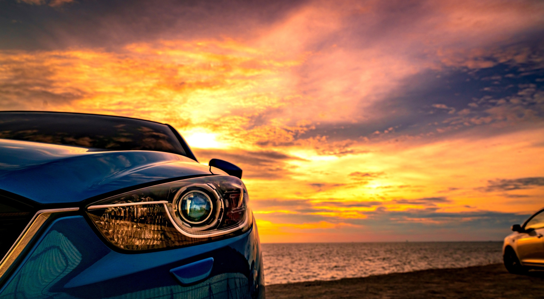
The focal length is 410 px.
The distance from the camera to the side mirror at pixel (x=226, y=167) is 2.50 m.
